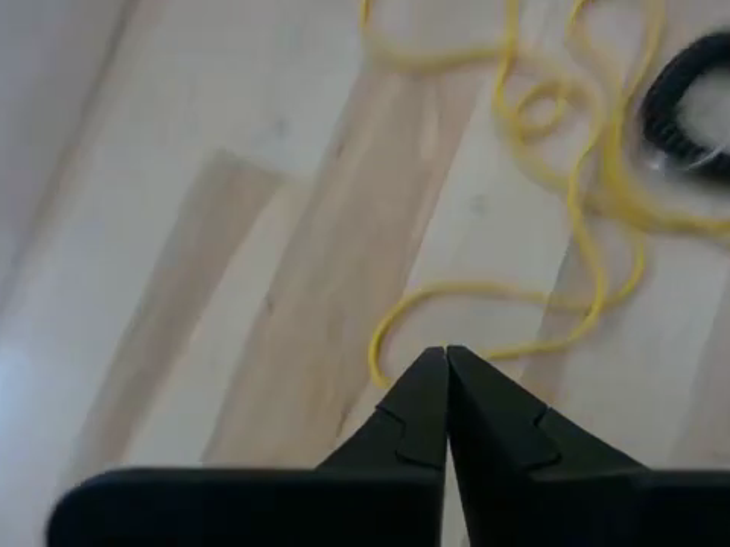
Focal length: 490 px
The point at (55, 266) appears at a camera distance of 17.7 cm.
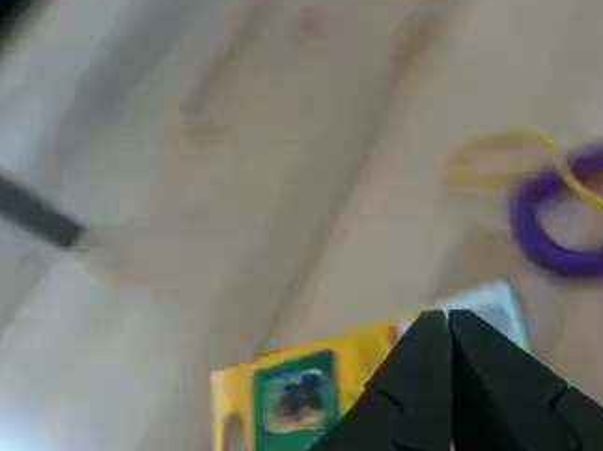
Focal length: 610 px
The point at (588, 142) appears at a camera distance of 21.1 cm.
